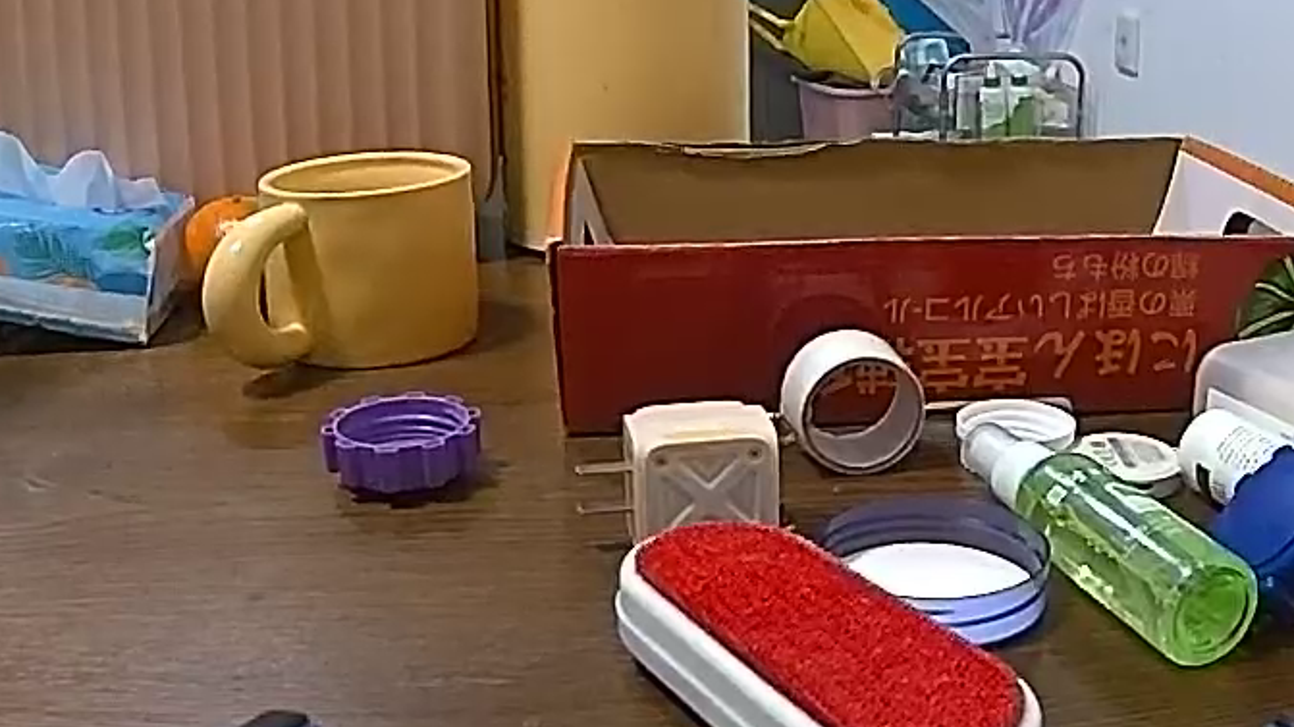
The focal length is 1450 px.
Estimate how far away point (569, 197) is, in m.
0.576
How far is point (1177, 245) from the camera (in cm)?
52.3
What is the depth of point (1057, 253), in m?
0.518
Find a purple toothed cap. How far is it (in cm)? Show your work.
Pixel: (419, 436)
Opposite edges: (323, 451), (481, 439)
Size in pixels = √((481 - 323)² + (451 - 439)²) = 158 px
True size ≈ 5.3 cm
Depth = focal length × true size / size in pixels = 1450 × 5.3 / 158 = 48.6 cm
